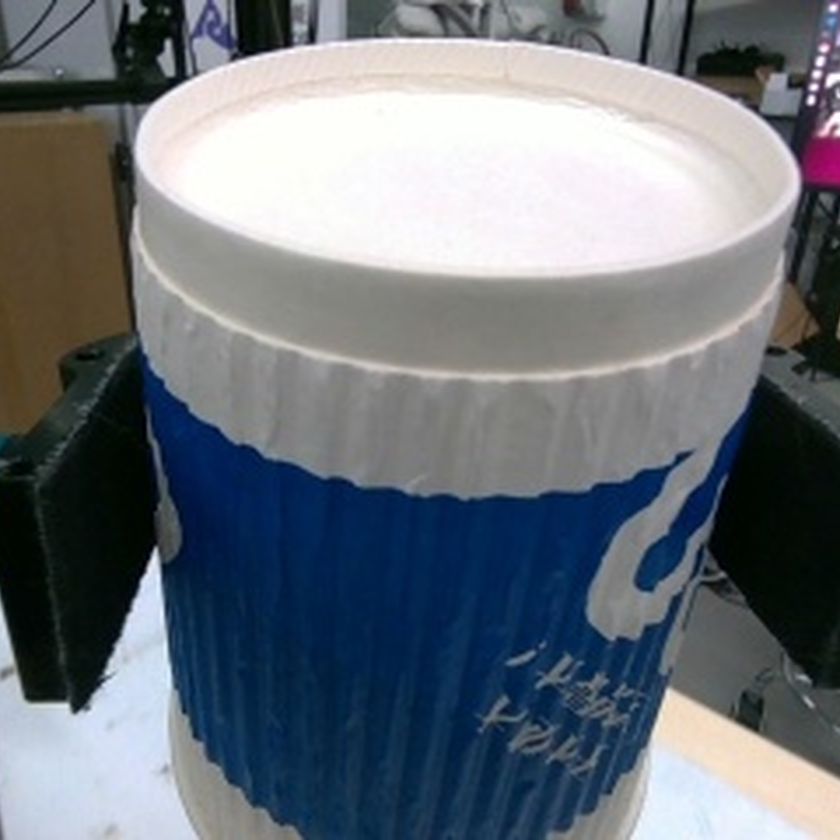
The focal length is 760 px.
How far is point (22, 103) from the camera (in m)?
1.265
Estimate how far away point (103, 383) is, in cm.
9.1
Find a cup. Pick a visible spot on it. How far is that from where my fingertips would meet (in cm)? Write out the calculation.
Where the fingertips would meet: pixel (420, 477), depth ≈ 11.2 cm
Cup: pixel (442, 526), depth ≈ 6.7 cm
Forward = object depth − fingertip depth = 6.7 − 11.2 = -4.5 cm
Right of the fingertips ≈ -0.2 cm
Down from the fingertips ≈ 0.1 cm
Total distance = √(forward² + right² + down²) = √((-4.5)² + (-0.2)² + 0.1²) = 4.5 cm
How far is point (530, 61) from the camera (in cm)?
9.9
